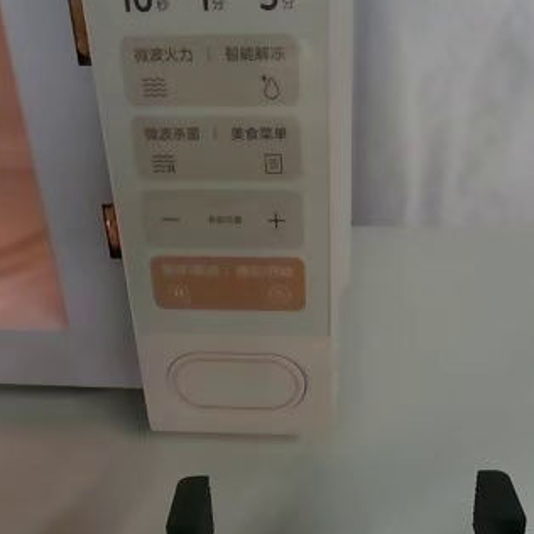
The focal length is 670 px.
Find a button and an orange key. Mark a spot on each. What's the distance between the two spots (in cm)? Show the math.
Button: at (237, 382), depth ≈ 27.4 cm
Orange key: at (230, 284), depth ≈ 25.3 cm
Gap in the image plane ≈ 4.1 cm
Depth gap = 27.4 − 25.3 = 2.1 cm
Distance = √(gap in the image plane² + depth gap²) = √(4.1² + 2.1²) = 4.6 cm
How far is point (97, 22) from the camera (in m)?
0.213
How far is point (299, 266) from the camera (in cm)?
24.8
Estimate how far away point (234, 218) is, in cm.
24.1
